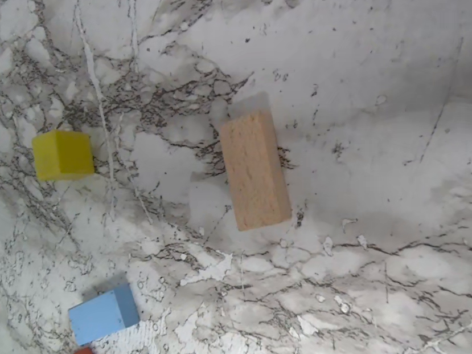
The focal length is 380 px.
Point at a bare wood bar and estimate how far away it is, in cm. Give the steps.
Position in the image: (254, 171)
Endpoints: (243, 116), (265, 225)
Size in pixels = √((265 - 243)² + (225 - 116)²) = 111 px
Real size ≈ 5.8 cm
Depth = focal length · real size / size in pixels = 380 · 5.8 / 111 = 19.9 cm
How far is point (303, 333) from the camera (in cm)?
22.1
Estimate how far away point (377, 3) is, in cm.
18.8
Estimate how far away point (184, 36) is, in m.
0.25
